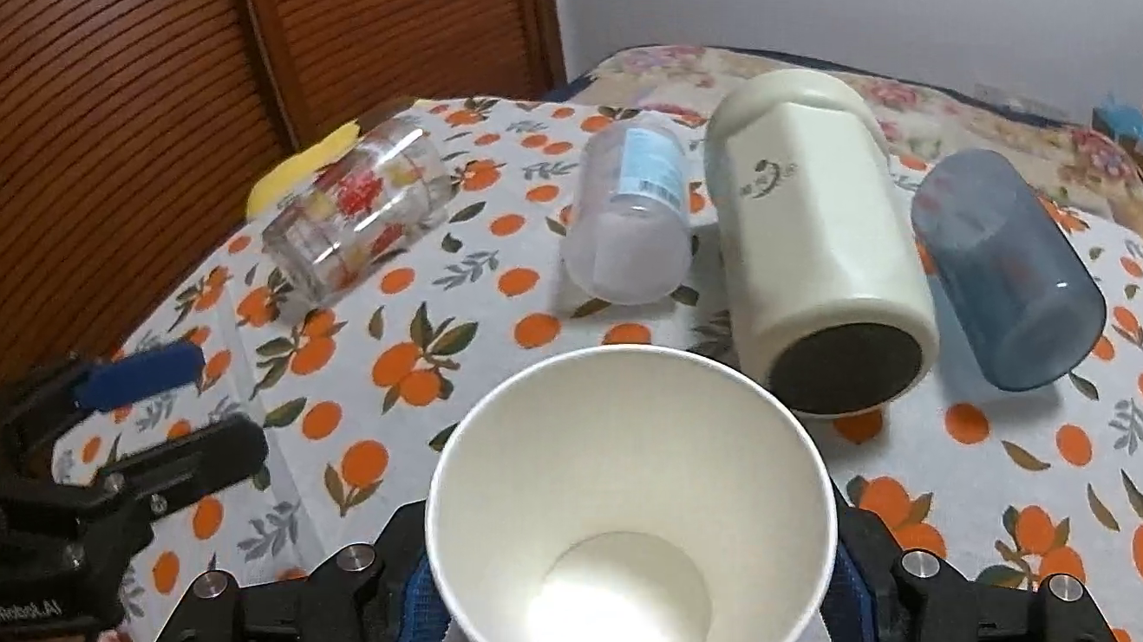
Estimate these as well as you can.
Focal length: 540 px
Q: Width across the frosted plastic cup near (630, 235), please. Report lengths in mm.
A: 50mm.
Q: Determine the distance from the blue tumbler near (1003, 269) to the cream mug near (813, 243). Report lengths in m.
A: 0.090m.
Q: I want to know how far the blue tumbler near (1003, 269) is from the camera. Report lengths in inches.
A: 6.8in.
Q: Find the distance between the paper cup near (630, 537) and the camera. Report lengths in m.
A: 0.136m.
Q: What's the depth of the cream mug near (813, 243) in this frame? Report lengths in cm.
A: 15.8cm.
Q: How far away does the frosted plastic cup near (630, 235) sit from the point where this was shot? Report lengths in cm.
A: 21.7cm.
